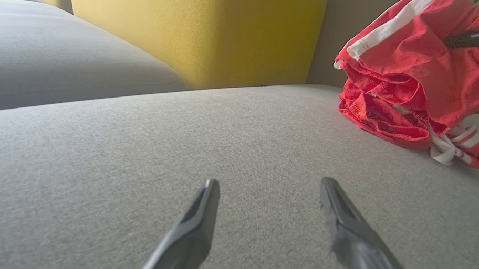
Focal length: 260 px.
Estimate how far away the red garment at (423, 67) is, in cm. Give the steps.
Physical size ≈ 15.0 cm
Opposite edges: (380, 15), (465, 117)
Size in the image = √((465 - 380)² + (117 - 15)²) = 133 px
Depth = focal length · physical size / size in the image = 260 · 15.0 / 133 = 29.3 cm
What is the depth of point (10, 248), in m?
0.110
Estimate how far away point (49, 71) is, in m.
0.381
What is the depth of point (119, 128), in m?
0.221
